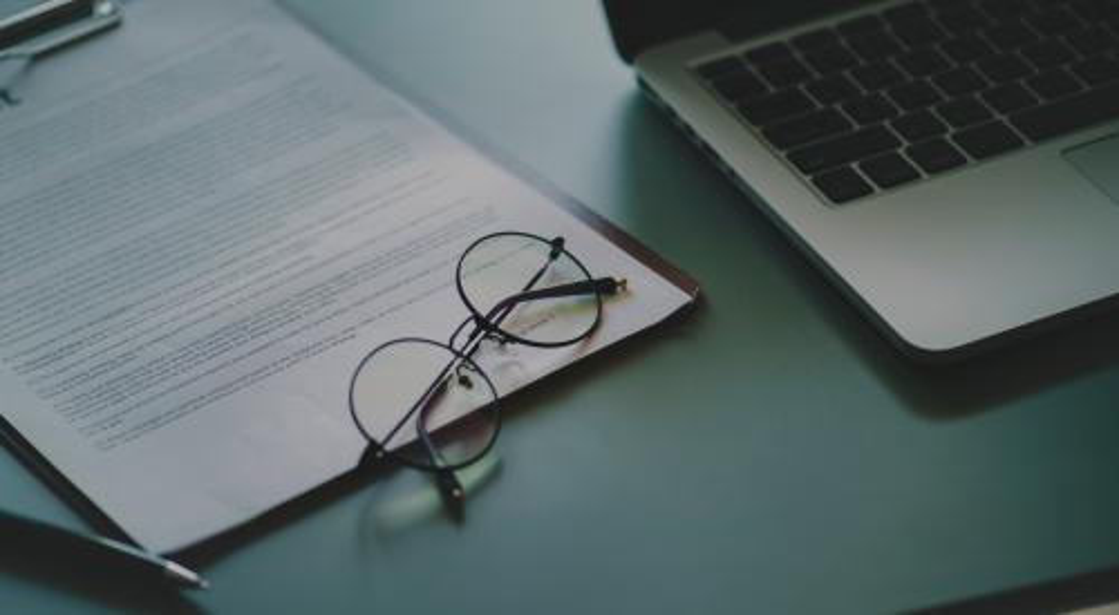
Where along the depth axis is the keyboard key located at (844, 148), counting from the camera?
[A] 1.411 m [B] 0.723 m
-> B
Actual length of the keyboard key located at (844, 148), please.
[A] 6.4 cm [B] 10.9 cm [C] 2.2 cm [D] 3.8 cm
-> D
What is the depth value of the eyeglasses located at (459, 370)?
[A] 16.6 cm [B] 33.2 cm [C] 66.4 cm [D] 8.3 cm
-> C
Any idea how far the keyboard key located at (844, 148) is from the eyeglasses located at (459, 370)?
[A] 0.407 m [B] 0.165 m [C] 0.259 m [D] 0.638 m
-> B
